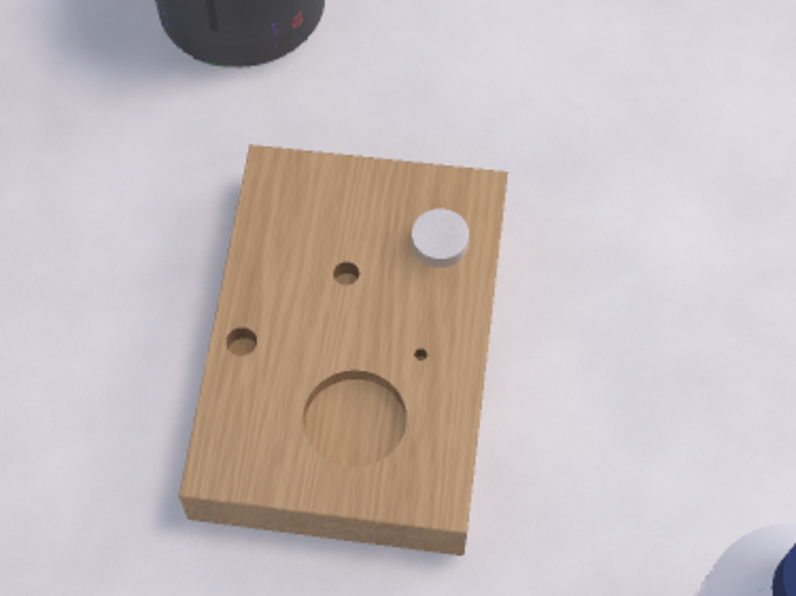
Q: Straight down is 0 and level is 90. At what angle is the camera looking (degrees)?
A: 27
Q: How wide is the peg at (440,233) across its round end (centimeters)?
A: 2.2
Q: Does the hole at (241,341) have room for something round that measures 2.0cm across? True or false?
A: false
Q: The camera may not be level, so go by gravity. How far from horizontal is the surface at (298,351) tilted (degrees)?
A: 0
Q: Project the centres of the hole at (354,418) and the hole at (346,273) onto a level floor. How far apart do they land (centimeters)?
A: 5.9
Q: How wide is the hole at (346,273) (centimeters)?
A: 1.0
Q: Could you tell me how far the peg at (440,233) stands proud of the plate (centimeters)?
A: 0.7
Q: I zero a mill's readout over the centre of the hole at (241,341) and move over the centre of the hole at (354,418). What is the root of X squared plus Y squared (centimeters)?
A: 5.3
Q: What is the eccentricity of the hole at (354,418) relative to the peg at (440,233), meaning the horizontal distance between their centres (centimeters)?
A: 7.9
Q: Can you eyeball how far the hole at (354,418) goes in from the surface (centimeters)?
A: 0.8
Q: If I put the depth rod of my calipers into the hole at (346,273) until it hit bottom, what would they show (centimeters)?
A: 0.9
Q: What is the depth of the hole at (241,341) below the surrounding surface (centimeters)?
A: 0.9
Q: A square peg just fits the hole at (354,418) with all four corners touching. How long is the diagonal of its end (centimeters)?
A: 3.8
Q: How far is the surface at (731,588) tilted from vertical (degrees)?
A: 33
